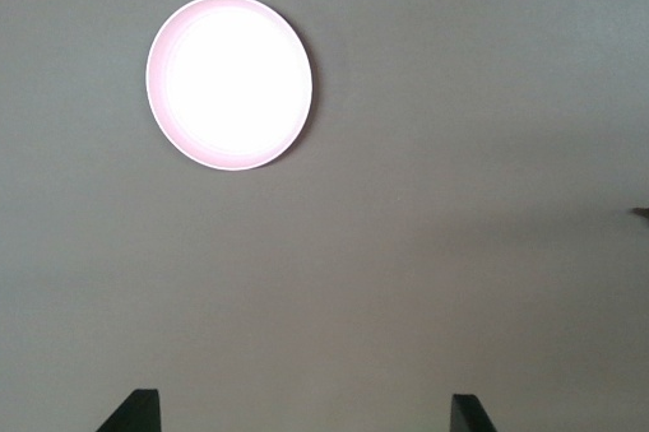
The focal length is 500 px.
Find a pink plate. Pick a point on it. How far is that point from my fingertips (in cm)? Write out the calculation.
Where the fingertips would meet: pixel (305, 422), depth ≈ 16.4 cm
Pink plate: pixel (228, 83), depth ≈ 59.0 cm
Forward = object depth - fingertip depth = 59.0 - 16.4 = 42.6 cm
Right of the fingertips ≈ -11.9 cm
Down from the fingertips ≈ -24.5 cm
Distance = sqrt(forward^2 + right^2 + down^2) = sqrt(42.6^2 + (-11.9)^2 + (-24.5)^2) = 50.6 cm
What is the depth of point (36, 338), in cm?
72.2
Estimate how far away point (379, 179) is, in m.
0.618
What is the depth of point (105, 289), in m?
0.691
